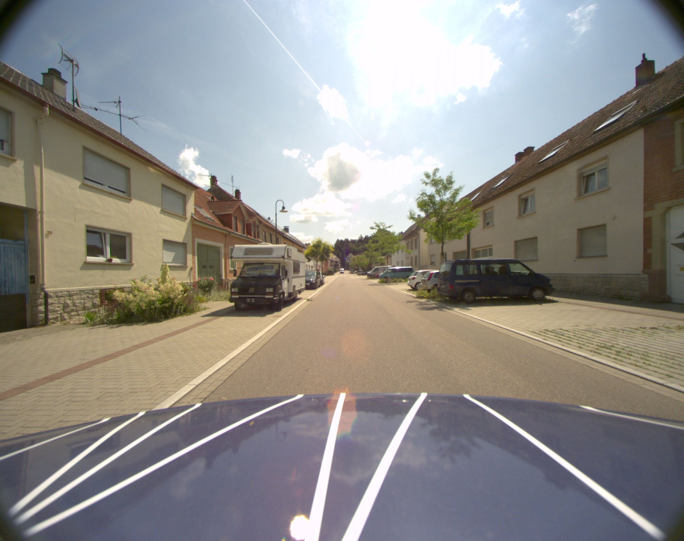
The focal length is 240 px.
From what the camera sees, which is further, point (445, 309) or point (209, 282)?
point (209, 282)

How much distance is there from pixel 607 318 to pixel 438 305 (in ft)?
16.8

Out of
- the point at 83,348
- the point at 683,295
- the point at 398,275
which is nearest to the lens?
the point at 83,348

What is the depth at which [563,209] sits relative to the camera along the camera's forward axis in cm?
1312

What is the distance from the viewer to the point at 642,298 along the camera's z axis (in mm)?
9642

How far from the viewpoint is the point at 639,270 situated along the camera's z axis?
9.82 m

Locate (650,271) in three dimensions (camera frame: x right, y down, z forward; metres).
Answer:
(12.06, -0.04, 9.42)

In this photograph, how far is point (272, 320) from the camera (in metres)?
8.37

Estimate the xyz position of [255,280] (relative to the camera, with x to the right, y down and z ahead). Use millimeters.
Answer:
(-3529, 308, 9614)

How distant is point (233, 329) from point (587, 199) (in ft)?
55.4

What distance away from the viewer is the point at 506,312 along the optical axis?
8.72 meters

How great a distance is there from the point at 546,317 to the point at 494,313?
4.67ft

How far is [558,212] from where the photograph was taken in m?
13.5

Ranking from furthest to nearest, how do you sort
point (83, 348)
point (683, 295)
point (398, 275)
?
point (398, 275)
point (683, 295)
point (83, 348)

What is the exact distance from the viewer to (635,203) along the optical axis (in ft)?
32.6

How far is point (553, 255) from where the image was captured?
1380 centimetres

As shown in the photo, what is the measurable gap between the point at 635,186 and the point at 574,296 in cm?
519

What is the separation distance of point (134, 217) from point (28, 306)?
490cm

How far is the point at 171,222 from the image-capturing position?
42.2ft

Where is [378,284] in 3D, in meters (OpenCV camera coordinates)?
(3.74, 1.26, 25.80)

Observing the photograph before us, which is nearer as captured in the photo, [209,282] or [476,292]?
[476,292]

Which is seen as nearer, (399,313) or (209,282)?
(399,313)

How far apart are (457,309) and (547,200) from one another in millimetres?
10493
